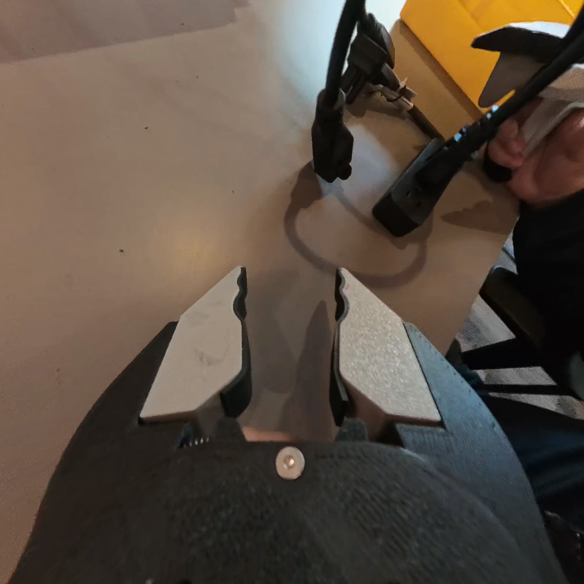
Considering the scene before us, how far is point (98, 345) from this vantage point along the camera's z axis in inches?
4.82

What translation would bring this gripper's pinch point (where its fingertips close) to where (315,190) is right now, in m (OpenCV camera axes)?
(0.020, -0.069, 0.049)

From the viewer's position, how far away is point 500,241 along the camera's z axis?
0.914 ft

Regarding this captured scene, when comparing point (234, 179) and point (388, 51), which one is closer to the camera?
point (234, 179)

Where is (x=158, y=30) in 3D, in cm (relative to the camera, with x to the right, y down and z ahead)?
(-10.3, -20.1, 18.8)

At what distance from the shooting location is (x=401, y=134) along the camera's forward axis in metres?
0.266

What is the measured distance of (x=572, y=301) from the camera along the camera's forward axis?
325mm

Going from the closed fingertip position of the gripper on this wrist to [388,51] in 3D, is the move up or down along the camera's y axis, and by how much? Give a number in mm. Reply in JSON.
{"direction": "up", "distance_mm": 219}

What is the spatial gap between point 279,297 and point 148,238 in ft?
0.283

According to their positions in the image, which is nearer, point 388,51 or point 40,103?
point 40,103

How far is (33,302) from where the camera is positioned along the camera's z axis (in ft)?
0.386

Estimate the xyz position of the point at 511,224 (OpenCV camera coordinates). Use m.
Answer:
(0.267, -0.082, 0.298)

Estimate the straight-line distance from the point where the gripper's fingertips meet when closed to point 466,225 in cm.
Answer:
22.5

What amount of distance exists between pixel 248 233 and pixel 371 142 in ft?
0.563

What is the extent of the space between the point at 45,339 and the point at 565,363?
57.4cm

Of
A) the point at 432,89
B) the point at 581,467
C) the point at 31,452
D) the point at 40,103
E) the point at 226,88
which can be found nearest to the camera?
the point at 31,452

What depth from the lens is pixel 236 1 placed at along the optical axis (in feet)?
0.756

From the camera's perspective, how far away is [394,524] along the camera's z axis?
0.042 meters

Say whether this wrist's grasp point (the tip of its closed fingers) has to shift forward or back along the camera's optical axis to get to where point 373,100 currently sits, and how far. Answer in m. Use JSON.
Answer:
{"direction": "forward", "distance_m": 0.112}

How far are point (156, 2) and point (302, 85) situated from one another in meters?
0.128

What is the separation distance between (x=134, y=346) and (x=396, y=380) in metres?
0.126

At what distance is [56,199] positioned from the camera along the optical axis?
0.436ft

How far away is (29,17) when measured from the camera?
155 mm

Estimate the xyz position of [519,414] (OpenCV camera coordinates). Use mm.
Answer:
(263, 142, 283)

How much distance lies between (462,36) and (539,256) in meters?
0.303

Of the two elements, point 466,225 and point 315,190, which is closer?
point 315,190

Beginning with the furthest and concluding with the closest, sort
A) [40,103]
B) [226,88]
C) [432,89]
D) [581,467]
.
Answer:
[432,89], [581,467], [226,88], [40,103]
